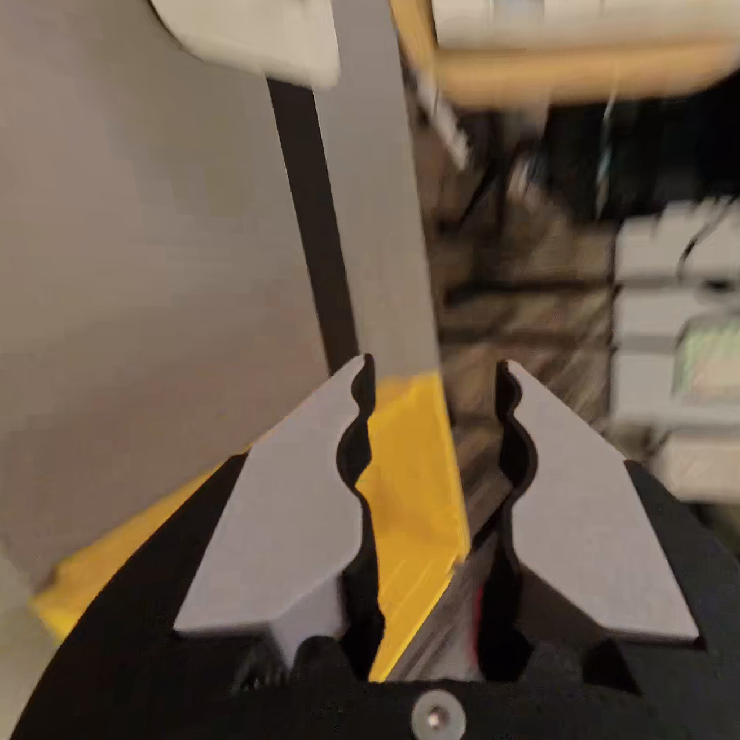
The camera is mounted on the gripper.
the point at (486, 483) distance to camera - 2.4 m.
range to the point at (106, 572) - 0.3 m.
estimated depth of the point at (362, 454) - 0.1 m.
the point at (688, 135) vs the point at (675, 453) nearer - The point at (675, 453).
